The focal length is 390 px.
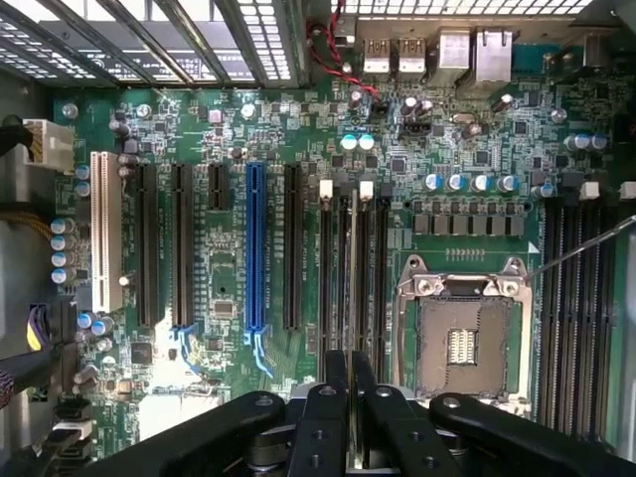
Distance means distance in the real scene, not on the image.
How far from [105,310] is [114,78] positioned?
12.4cm

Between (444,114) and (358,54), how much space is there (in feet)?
0.188

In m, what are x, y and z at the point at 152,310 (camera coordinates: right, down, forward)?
(-0.091, 0.037, 0.216)

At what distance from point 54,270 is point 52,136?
75 millimetres

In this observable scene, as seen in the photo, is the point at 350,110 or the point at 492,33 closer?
the point at 492,33

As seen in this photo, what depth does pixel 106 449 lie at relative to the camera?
0.745ft

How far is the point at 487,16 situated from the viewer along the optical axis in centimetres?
17.5

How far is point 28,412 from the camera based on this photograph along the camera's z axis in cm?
21.4

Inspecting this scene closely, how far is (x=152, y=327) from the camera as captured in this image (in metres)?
0.223

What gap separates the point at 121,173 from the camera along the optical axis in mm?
206

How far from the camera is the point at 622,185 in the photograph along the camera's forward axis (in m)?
0.199

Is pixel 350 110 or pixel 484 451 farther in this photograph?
pixel 350 110

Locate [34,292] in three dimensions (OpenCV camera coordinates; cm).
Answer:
(-15.4, 2.7, 21.1)

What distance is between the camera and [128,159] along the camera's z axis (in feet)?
0.685

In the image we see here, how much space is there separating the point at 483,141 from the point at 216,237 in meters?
0.158

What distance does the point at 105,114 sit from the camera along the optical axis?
0.217 meters

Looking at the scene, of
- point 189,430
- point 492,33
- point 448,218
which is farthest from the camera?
point 448,218
